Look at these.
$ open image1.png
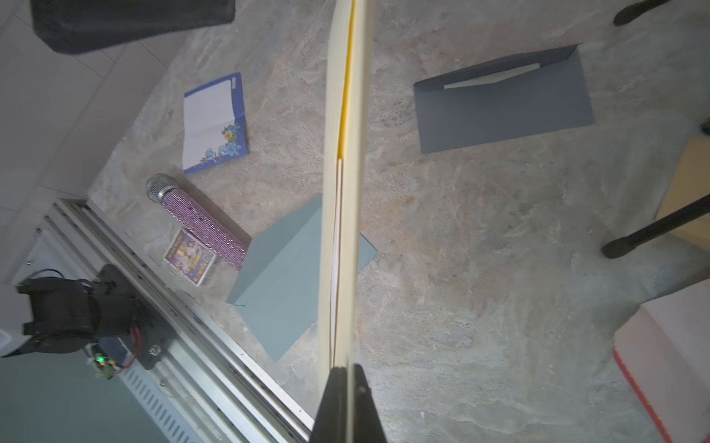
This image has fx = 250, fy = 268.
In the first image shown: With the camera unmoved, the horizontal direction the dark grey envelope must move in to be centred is left.
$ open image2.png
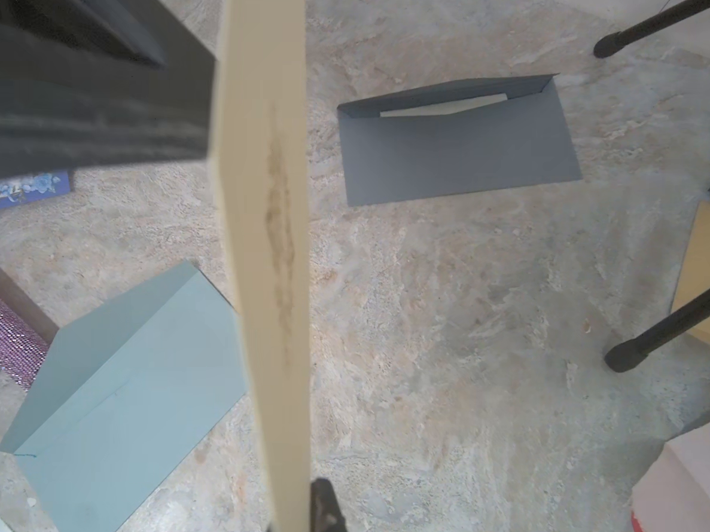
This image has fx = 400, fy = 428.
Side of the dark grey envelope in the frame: right.
